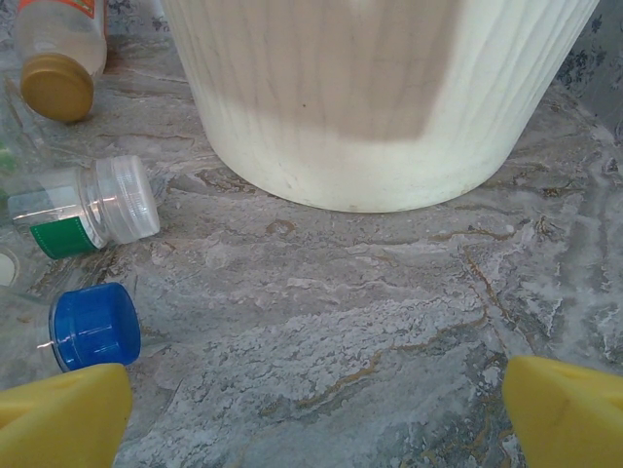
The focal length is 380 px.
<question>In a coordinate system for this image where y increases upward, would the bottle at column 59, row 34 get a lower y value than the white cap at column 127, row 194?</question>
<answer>no</answer>
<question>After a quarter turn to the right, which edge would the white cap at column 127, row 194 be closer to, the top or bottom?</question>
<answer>top</answer>
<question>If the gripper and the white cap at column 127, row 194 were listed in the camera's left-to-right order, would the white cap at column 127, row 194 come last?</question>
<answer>no</answer>
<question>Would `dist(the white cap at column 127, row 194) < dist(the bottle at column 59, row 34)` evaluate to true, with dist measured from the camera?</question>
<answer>yes</answer>
